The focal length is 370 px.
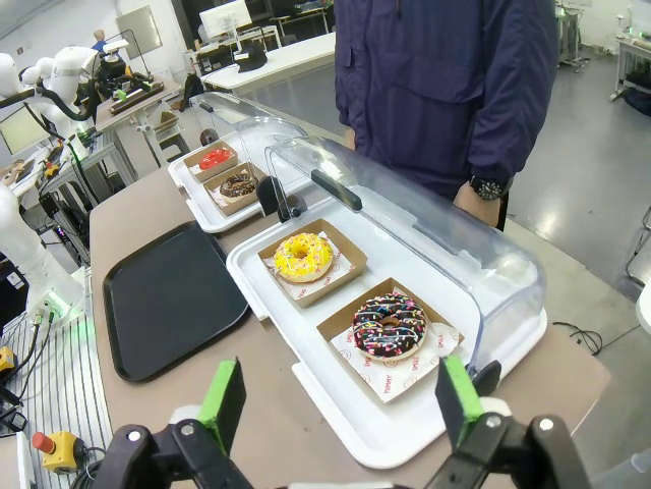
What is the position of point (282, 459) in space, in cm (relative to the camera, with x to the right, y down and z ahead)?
(-4.5, 24.1, 39.4)

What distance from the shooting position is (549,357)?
36.7 centimetres

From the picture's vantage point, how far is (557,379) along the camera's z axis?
343mm

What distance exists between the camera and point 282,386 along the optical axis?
0.47 meters

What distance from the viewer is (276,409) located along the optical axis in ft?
1.48

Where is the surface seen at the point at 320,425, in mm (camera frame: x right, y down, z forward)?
(1, 202, 414)

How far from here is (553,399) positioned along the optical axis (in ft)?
1.08

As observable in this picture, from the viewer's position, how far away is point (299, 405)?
1.449 feet

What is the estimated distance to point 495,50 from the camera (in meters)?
0.42

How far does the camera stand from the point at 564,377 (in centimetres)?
34.2

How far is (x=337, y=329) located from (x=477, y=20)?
0.47 metres

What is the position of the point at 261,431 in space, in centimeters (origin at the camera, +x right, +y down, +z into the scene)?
(-7.3, 22.1, 43.1)

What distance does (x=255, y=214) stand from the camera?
2.485ft
